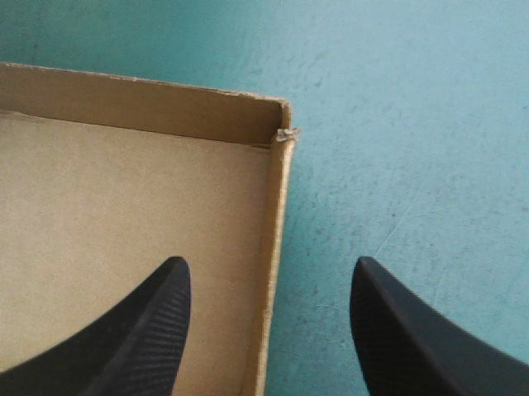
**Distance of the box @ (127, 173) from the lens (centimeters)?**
About 27.9 centimeters.

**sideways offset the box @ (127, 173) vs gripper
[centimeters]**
9.4 centimeters to the left.

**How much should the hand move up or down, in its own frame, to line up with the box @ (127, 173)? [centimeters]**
2.2 centimeters down.

